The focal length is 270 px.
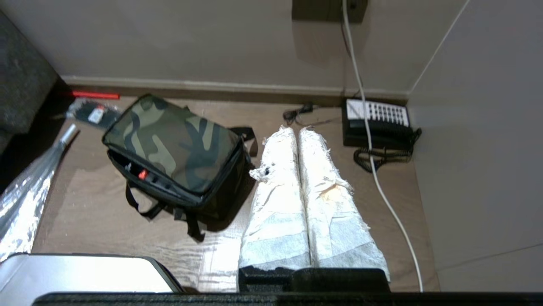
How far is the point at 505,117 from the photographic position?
0.51m

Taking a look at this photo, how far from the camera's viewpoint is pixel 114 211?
0.78 metres

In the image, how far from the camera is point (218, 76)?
884 millimetres

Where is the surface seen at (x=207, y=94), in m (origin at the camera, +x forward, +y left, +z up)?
(0.945, 0.219, 0.210)

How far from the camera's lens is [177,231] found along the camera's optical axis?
2.467 feet

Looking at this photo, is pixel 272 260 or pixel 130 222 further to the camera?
pixel 130 222

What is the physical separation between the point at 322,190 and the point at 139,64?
3.045 feet

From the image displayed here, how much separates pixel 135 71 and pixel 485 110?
3.155ft

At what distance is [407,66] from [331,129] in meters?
0.30

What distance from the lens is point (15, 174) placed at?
2.673ft

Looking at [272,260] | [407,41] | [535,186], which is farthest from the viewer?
[407,41]

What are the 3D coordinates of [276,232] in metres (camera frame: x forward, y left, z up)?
(0.072, -0.002, -0.020)

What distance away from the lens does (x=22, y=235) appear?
72.7 cm

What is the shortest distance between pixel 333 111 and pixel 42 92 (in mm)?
924

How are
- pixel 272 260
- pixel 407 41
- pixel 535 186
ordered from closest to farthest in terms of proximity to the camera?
pixel 272 260 < pixel 535 186 < pixel 407 41

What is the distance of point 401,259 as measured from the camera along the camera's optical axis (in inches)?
28.25

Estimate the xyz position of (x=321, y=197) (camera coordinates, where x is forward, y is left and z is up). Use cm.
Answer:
(8.1, -1.5, -1.3)

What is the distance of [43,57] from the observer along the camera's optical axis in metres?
0.83

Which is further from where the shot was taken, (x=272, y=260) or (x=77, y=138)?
(x=77, y=138)

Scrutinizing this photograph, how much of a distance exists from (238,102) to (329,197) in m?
0.92

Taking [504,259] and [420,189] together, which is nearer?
[504,259]

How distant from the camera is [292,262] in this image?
66 millimetres

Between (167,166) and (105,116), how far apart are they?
45.2 centimetres
